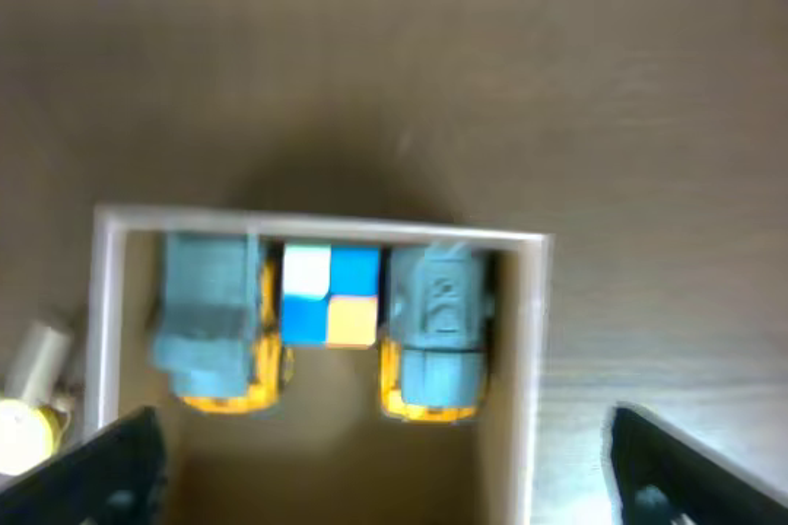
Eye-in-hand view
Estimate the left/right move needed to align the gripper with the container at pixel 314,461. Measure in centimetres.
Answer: 3.9 centimetres left
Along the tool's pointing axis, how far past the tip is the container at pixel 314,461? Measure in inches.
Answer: About 6.0 inches
